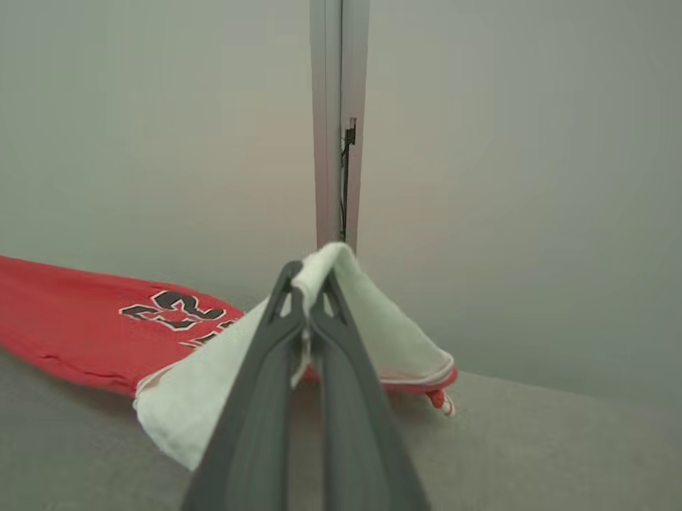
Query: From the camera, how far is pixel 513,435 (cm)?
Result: ~27.3 centimetres.
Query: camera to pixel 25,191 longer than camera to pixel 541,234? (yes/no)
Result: Yes.
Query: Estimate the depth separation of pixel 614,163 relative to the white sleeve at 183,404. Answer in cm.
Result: ~26.5 centimetres.
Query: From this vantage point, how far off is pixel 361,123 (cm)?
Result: ~44.3 centimetres.
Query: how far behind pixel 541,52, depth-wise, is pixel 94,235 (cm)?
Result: ~29.3 centimetres.
